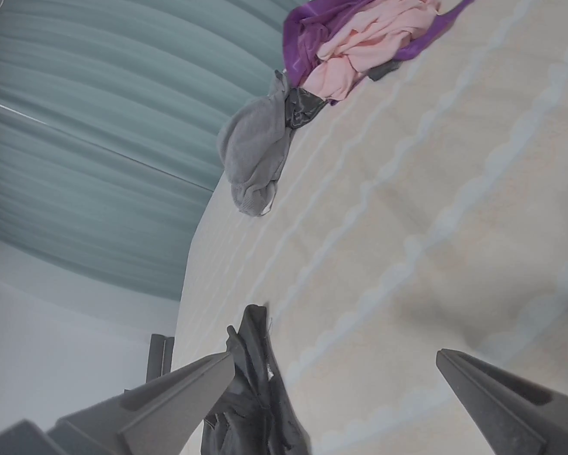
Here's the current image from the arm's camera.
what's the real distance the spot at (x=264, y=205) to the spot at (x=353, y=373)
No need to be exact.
It comes to 31 cm.
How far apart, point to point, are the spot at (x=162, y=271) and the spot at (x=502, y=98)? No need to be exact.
267 cm
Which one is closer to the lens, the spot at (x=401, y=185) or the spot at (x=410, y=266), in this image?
That's the spot at (x=410, y=266).
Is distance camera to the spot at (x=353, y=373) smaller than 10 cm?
no
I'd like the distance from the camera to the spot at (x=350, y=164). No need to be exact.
Estimated at 23 cm.
